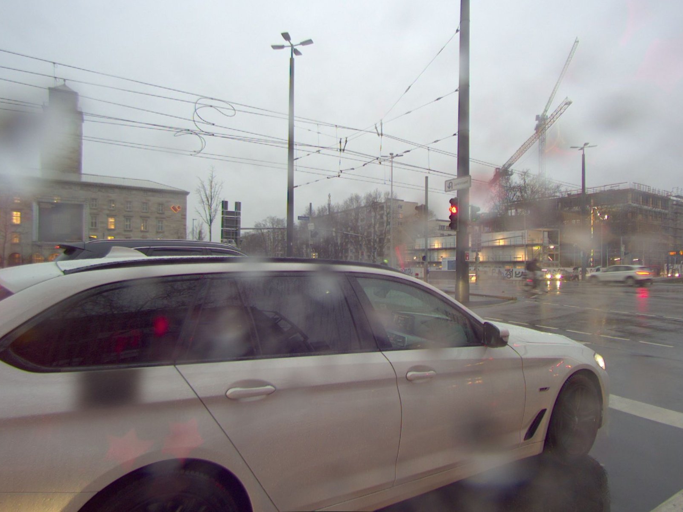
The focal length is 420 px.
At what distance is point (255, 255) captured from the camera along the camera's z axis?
2.37m

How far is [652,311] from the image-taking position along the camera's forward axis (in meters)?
12.3

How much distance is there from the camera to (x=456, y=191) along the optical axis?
14835 millimetres

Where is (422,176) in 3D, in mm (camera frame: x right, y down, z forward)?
(2920, -2750, 15280)

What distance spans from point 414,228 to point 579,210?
131ft

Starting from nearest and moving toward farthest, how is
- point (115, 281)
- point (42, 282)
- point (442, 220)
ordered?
point (42, 282) → point (115, 281) → point (442, 220)

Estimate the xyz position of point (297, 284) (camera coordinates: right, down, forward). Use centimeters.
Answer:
(-23, 14, 224)

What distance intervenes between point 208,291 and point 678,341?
9039mm

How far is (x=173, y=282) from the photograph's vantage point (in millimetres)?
1984

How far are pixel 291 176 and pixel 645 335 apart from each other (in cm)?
1797

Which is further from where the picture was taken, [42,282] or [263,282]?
[263,282]

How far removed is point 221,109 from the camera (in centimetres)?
171

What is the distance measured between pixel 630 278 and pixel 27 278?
3836 cm

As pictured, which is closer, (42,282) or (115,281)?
(42,282)

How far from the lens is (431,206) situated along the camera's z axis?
593 inches

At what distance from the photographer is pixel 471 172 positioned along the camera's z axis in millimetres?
14455

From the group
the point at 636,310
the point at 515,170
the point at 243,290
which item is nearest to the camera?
the point at 243,290

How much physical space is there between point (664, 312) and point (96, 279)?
1457 centimetres

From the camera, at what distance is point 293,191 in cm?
2313

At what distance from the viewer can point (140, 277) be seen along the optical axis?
187 centimetres

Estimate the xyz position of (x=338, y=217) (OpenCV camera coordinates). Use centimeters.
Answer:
(-16, -206, 2354)

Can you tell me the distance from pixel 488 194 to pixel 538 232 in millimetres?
70264
